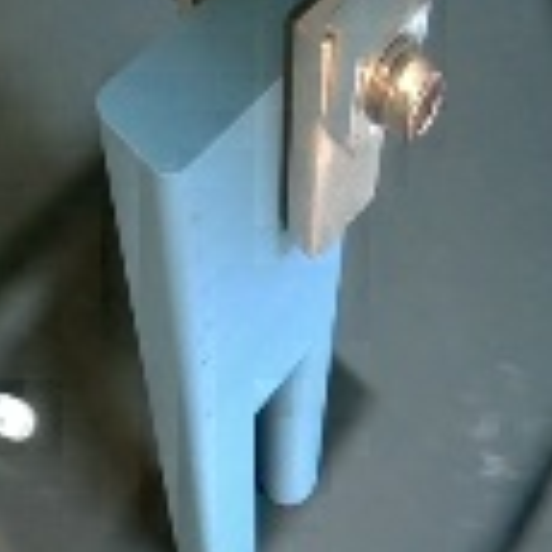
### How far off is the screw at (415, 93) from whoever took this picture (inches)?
4.9

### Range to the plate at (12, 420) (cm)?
21.6

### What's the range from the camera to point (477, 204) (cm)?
35.1

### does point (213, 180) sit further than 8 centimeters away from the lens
yep

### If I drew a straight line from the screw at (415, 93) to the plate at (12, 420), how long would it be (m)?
0.146

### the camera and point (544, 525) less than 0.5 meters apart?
yep

